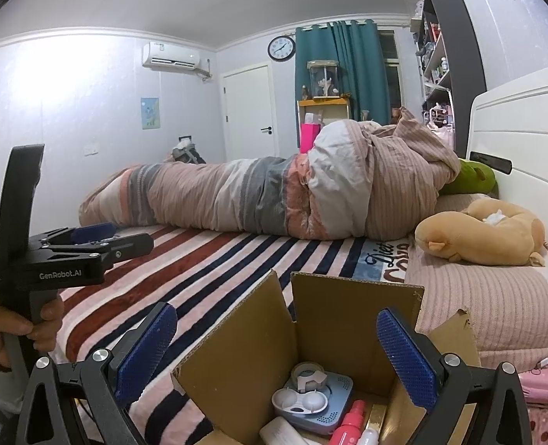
1. The cardboard box seen at column 236, row 362 — depth (centimetres)?
17.5
